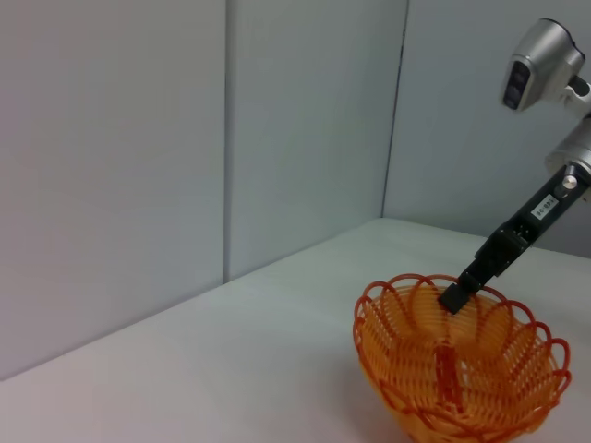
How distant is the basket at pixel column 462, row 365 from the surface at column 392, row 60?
55.4 centimeters

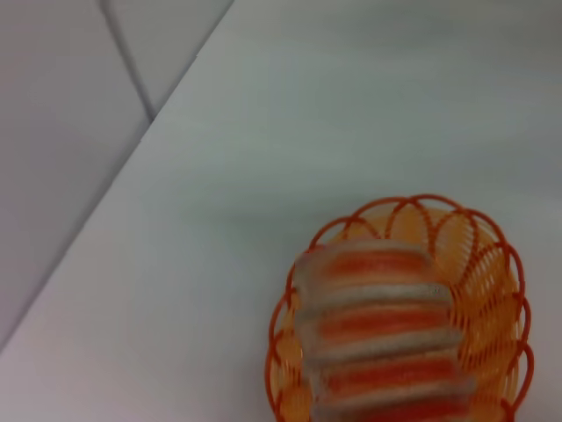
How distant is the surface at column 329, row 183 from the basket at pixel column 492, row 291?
14.5 centimeters

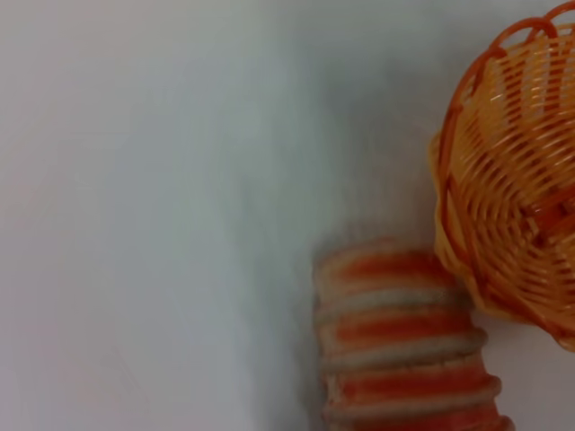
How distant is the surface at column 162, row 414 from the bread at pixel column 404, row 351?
8.2 centimeters

